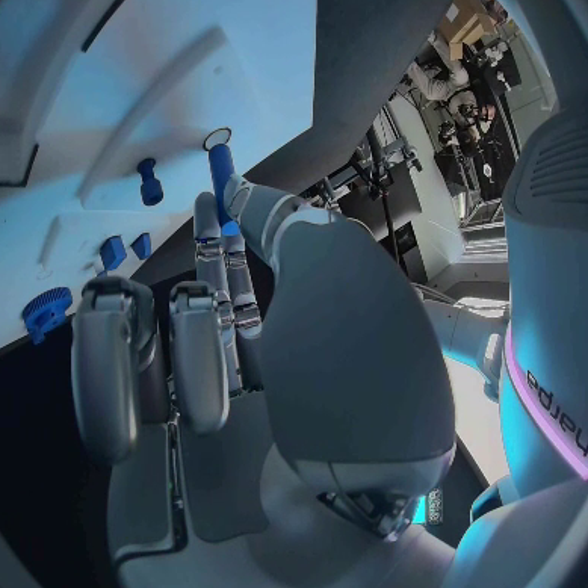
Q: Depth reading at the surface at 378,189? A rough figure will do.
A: The depth is 70 centimeters.
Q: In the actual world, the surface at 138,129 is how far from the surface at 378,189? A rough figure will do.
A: They're about 80 centimeters apart.
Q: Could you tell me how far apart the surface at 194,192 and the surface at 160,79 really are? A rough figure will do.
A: Close to 12 centimeters.
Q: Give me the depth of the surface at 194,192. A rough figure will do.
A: About 17 centimeters.
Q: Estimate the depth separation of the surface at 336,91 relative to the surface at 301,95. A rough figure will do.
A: Depth difference is 3 centimeters.
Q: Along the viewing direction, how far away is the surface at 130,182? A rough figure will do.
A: It's about 9 centimeters away.
